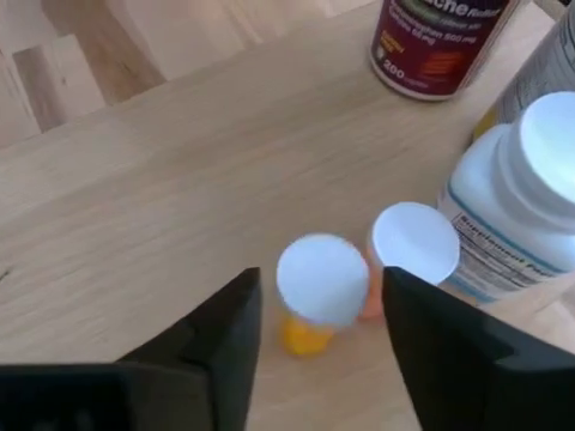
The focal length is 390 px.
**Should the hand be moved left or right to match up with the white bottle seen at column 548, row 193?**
Right

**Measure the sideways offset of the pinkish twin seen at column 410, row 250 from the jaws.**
Right by 0.9 inches

